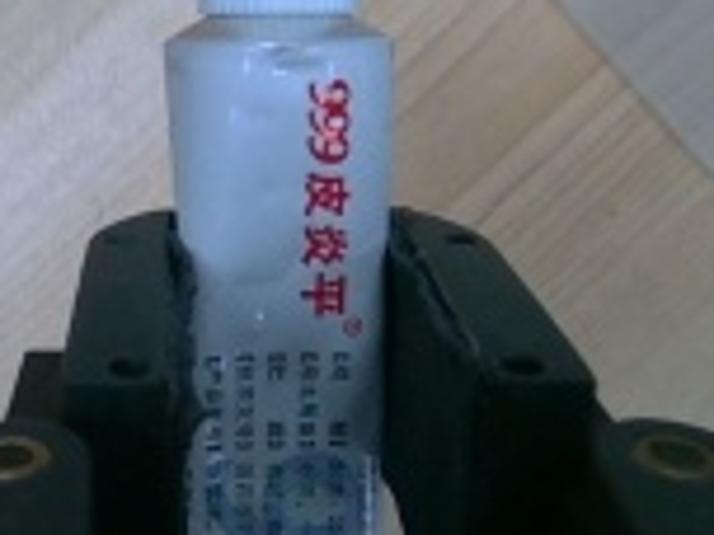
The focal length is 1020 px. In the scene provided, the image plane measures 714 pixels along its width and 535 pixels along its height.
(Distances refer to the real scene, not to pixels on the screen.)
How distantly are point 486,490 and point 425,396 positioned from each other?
0.037 feet

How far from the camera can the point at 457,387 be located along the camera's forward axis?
0.270 ft

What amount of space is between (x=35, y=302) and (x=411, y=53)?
0.080m

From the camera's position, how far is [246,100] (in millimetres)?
91

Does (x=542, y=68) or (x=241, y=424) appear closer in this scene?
(x=241, y=424)

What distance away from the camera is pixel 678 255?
0.192m

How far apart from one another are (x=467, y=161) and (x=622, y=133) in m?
0.028

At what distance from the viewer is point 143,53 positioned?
0.581 ft

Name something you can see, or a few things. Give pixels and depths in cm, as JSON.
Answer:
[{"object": "white-capped ointment tube", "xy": [284, 147], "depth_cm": 9.2}]

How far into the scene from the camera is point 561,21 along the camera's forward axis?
0.189 m

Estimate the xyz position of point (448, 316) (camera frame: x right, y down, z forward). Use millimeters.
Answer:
(7, 4, 89)

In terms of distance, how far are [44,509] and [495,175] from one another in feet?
0.438

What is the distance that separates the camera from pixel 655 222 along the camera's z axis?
0.629 ft

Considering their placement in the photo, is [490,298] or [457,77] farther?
[457,77]

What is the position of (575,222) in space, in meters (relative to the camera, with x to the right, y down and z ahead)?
(0.037, -0.008, 0.189)

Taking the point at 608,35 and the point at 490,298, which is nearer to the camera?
the point at 490,298

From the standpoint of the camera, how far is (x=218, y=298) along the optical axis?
0.311 feet

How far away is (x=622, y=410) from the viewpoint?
0.191m
